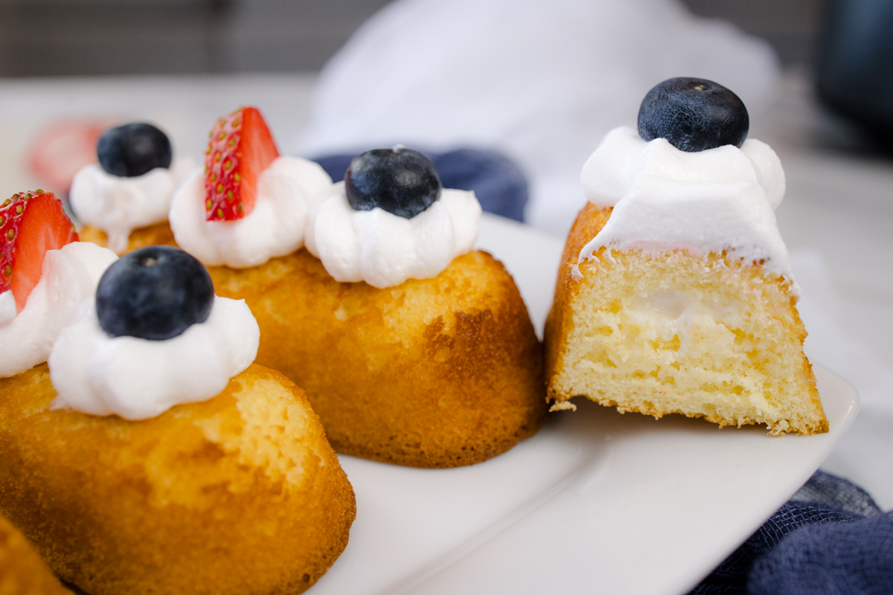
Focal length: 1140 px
From the camera's point of view, is pixel [146, 439] more than 3 in away? Reply YES or NO. -> YES
From where this photo was taken, how far away is the blueberry near [153, 294]? I need it in inches. Tell me briefly. -> Looks like 6.2 in.
What's the distance to the halved cake near [682, 282] from the camera position? I need it in inches. Tell me briefly. -> Around 7.2 in.
What's the range from the camera to pixel [234, 335]? I need it in inches. Tell me briefly. -> Roughly 6.6 in.
